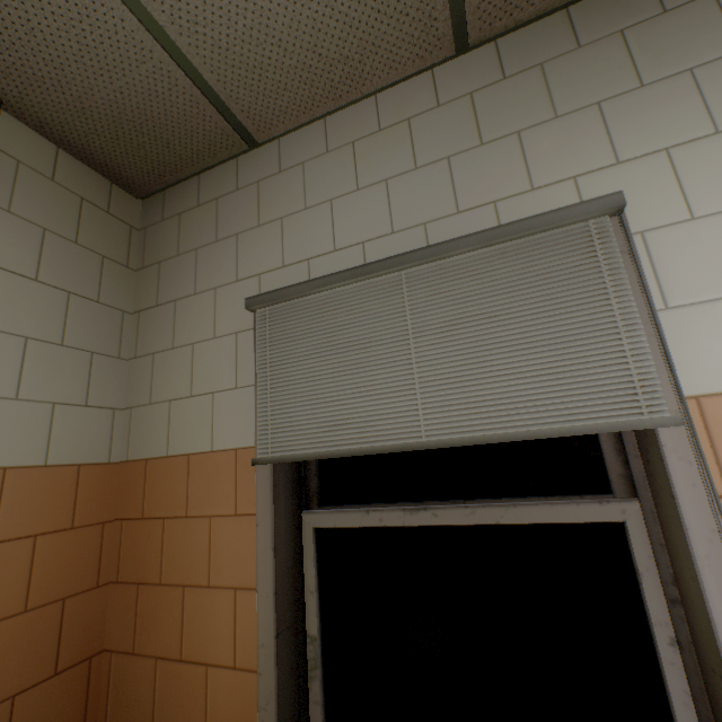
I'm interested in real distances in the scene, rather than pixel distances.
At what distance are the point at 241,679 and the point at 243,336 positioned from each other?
4.12ft

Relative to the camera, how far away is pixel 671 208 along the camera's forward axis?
1.07 m

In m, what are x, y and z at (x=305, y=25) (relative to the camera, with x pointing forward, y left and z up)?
(1.30, 0.20, 1.21)

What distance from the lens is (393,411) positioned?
117cm

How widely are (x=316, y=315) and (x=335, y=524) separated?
784 millimetres

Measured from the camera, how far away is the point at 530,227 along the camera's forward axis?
43.3 inches

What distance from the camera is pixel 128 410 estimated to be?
5.74ft

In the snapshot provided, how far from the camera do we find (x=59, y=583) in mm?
1396

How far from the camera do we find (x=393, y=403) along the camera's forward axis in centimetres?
118

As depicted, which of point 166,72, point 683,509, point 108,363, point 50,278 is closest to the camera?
point 683,509

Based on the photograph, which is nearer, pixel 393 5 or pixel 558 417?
pixel 558 417

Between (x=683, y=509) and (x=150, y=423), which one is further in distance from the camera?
(x=150, y=423)

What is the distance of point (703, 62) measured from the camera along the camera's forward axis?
1.12 meters

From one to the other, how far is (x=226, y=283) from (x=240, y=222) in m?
0.31

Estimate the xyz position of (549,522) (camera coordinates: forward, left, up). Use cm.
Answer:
(110, -58, -49)

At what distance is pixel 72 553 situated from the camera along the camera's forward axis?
4.77 ft

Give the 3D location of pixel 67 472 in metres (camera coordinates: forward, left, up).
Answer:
(1.49, 1.21, -0.46)

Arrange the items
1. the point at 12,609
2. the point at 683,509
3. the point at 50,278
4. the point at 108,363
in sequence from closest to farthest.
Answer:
the point at 683,509 < the point at 12,609 < the point at 50,278 < the point at 108,363

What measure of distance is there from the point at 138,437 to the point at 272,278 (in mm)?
975

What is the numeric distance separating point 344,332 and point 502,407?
585 millimetres

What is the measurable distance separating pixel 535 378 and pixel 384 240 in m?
0.76

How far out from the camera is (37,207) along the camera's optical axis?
156 centimetres

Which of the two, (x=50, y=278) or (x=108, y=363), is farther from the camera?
(x=108, y=363)
